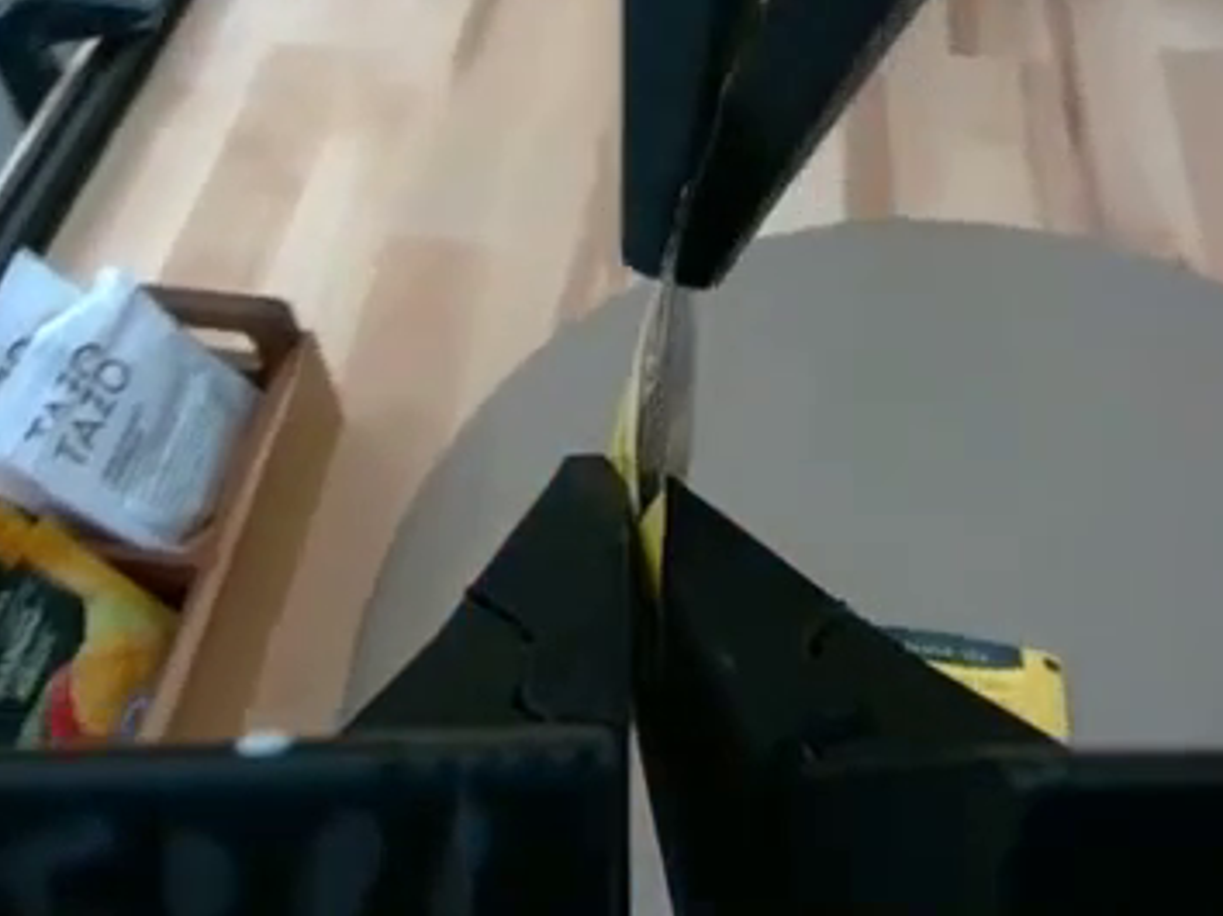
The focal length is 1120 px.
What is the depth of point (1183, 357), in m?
0.382
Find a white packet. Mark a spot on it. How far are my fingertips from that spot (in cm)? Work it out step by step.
Where the fingertips would meet: at (635, 514), depth ~ 11.0 cm
White packet: at (84, 392), depth ~ 31.8 cm
Ahead = object depth - fingertip depth = 31.8 - 11.0 = 20.8 cm
Right of the fingertips ~ -13.7 cm
Down from the fingertips ~ 0.2 cm
Straight-line distance = sqrt(ahead**2 + right**2 + down**2) = sqrt(20.8**2 + (-13.7)**2 + 0.2**2) = 24.9 cm
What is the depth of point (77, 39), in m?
0.508
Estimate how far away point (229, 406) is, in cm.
35.2
